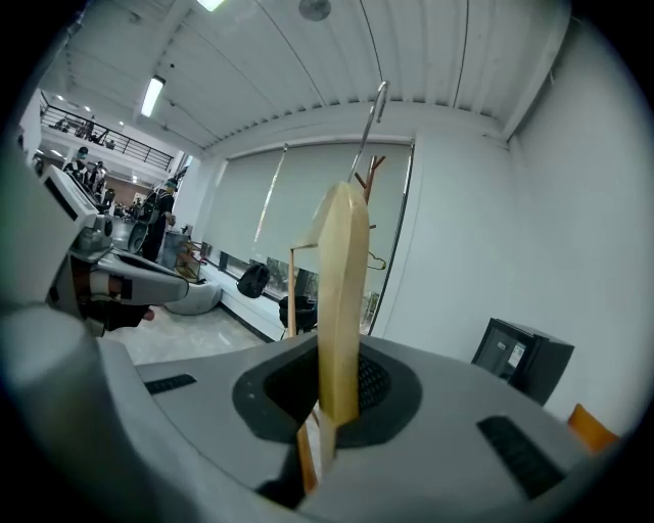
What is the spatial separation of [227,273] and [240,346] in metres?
1.514

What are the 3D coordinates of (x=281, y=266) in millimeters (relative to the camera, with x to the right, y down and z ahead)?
(-642, 125, 1968)

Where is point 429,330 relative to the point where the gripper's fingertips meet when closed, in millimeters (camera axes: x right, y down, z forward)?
(765, 513, 889)

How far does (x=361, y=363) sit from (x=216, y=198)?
364.3cm

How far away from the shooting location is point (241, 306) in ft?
5.755

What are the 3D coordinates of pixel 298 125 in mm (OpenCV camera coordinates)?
(-415, -1730, 1644)

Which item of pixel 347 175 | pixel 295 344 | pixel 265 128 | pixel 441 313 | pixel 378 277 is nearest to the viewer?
pixel 295 344

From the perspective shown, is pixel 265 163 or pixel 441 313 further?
pixel 265 163

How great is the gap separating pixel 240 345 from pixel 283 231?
1.385 m

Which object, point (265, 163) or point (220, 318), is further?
point (265, 163)

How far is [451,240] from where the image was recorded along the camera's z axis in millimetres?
994

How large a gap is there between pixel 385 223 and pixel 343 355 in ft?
4.750

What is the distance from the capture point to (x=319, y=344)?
3.32 inches

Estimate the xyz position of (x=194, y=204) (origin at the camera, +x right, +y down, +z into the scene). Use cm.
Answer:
(-297.1, -113.5, 263.5)

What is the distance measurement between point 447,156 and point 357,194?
63.76 inches

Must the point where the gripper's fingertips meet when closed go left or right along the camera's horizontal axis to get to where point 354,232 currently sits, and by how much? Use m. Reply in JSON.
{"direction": "right", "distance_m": 0.019}

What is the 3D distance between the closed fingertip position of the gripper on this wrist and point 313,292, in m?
1.736

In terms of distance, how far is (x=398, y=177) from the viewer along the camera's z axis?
1.365m

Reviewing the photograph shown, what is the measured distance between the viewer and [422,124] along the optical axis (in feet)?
3.654

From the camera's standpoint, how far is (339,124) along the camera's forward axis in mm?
1462

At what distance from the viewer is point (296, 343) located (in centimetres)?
8.3

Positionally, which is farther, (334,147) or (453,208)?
(334,147)

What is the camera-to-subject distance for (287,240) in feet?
5.887

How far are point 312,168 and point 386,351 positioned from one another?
6.745 ft

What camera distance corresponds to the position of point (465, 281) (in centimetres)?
93.0

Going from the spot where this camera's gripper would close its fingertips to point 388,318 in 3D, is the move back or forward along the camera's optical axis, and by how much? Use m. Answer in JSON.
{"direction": "forward", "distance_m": 1.018}

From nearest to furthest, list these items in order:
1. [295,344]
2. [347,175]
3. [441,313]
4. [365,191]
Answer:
[295,344] → [365,191] → [441,313] → [347,175]
